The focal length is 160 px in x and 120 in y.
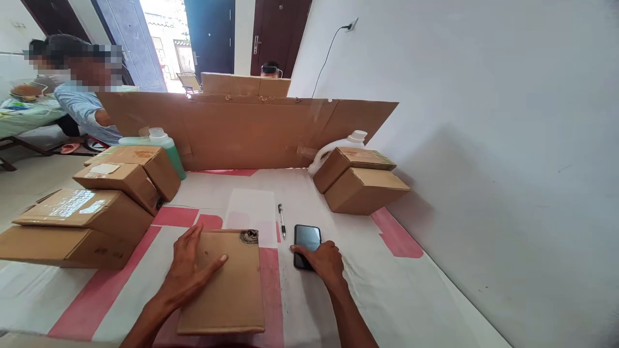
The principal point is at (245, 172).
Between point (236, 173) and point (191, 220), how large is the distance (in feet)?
1.111

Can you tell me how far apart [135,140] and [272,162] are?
1.838 feet

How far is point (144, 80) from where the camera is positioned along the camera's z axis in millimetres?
3097

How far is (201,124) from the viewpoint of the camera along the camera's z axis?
0.556 meters

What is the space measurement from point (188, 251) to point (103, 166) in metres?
0.344

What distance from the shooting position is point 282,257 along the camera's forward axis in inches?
17.26

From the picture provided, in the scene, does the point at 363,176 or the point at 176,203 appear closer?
the point at 363,176

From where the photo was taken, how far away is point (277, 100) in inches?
20.39

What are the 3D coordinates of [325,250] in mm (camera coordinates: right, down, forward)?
(211, 274, 410)

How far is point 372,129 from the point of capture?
2.061 ft

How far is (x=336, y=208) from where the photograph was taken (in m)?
0.576

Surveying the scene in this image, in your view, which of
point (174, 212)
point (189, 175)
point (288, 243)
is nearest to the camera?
point (288, 243)

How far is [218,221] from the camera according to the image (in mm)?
521

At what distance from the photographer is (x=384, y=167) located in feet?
1.766

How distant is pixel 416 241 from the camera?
1.723 ft

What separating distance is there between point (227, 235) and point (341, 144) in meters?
0.618

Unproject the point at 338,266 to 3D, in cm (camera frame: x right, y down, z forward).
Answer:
(21.8, 29.4, 36.5)

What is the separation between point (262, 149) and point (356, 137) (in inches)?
14.51

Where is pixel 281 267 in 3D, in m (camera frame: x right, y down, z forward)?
(0.096, 0.340, 0.418)

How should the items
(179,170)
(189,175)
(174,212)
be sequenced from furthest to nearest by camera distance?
(189,175)
(179,170)
(174,212)

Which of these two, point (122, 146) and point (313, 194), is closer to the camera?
point (122, 146)

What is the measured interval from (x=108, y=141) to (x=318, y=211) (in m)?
1.352

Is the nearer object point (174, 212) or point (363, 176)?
point (363, 176)
